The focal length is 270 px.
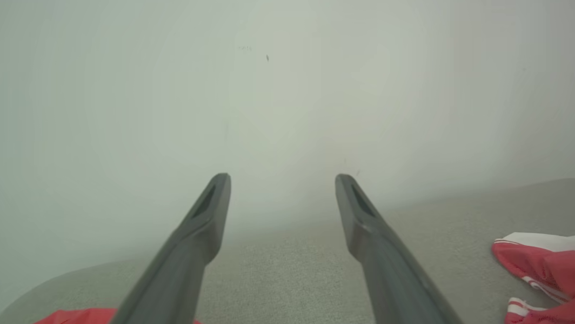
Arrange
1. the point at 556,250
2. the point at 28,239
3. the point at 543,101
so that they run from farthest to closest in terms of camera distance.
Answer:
the point at 543,101
the point at 28,239
the point at 556,250

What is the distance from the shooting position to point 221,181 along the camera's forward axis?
10.1 centimetres

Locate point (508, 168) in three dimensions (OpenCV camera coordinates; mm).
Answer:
(536, 16, 661)

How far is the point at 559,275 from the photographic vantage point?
26.9 centimetres

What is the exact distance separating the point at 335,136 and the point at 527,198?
14.72 inches

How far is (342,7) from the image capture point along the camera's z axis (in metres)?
0.43

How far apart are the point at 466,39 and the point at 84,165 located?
73.2cm

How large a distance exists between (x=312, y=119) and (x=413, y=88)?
0.677 ft

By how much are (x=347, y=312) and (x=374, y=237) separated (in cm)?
24.0

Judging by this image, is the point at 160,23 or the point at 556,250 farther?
the point at 160,23

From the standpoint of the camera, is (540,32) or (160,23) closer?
(160,23)

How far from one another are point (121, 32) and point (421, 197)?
0.67 m

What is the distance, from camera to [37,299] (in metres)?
0.31

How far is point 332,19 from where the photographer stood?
17.24 inches

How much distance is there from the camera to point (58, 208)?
444 millimetres

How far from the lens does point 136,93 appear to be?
1.338 feet

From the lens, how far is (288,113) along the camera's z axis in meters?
0.48

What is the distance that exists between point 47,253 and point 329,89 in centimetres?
61.4

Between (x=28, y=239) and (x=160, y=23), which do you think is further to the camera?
(x=28, y=239)

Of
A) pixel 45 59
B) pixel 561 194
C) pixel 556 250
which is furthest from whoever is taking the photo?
pixel 561 194

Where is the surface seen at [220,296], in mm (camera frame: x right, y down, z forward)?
(-76, 153, 299)

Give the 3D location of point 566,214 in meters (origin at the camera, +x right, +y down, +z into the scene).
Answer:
(0.464, 0.087, 0.447)

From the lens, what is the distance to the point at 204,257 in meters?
0.08
